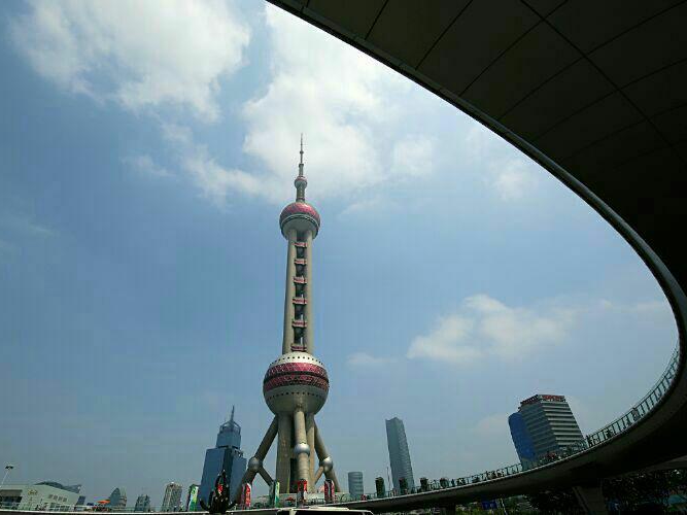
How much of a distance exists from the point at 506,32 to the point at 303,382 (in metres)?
70.8

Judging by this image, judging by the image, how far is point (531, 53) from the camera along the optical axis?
705 cm

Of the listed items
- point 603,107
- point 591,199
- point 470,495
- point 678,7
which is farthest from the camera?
point 470,495

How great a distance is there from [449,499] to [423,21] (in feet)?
202

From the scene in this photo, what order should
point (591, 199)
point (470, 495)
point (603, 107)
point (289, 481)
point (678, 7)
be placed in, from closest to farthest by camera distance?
point (678, 7), point (603, 107), point (591, 199), point (470, 495), point (289, 481)

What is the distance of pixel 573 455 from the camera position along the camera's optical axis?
3582 cm

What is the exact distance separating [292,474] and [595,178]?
240 ft

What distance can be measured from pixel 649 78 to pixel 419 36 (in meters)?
4.27

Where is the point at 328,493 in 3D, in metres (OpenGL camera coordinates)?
(-2.51, -36.49, -60.76)

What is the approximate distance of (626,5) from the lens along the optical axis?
6.26 m

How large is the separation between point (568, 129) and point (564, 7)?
2610 millimetres

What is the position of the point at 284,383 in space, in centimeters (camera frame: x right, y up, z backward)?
(-1090, -2316, -7192)

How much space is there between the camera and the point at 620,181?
9.48 meters

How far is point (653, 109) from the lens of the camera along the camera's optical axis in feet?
25.8

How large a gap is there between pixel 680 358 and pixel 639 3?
19.7 m

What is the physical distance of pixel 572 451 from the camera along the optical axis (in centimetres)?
3814

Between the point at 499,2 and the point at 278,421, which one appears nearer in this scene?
the point at 499,2

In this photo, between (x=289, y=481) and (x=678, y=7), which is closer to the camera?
(x=678, y=7)

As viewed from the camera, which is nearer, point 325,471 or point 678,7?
point 678,7

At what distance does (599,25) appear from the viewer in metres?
6.59

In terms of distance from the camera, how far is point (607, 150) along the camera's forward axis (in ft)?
28.6

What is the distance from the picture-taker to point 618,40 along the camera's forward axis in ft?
22.2

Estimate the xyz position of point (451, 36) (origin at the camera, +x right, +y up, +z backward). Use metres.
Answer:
(1.84, 3.79, -6.86)
